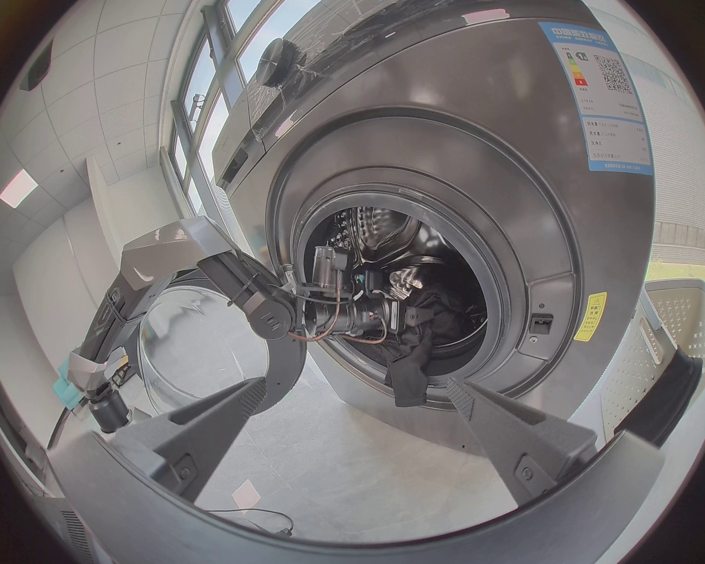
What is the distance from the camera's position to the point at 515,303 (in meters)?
0.147

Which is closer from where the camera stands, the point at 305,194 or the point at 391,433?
the point at 305,194

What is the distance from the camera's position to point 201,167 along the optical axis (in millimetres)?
1781

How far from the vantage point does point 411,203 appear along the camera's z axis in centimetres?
15.8

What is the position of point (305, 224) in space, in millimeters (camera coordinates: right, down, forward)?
(-65, -78, 255)

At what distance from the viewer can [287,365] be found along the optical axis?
39.2 centimetres

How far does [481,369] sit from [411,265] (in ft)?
1.165

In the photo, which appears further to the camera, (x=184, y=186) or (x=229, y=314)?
(x=184, y=186)

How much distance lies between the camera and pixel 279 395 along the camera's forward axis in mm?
410

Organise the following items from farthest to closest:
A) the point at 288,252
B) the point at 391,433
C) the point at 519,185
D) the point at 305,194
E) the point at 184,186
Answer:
the point at 184,186 → the point at 391,433 → the point at 288,252 → the point at 305,194 → the point at 519,185

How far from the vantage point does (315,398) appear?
68.1 centimetres

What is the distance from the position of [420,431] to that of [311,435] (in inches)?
14.60

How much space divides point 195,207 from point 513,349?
3.930 m

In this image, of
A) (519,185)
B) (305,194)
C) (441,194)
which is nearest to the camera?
(519,185)

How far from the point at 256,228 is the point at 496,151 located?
0.369 m

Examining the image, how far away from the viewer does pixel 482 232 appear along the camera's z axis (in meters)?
0.140

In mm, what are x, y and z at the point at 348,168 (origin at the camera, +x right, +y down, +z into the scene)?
(-4, -115, 179)

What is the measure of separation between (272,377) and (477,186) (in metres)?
0.480

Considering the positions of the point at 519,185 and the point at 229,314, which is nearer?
the point at 519,185

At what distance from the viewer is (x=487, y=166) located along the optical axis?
109mm

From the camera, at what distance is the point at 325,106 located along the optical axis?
0.141m

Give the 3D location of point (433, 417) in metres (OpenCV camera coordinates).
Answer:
(0.166, 0.278, 0.327)

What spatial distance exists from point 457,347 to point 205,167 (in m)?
2.860
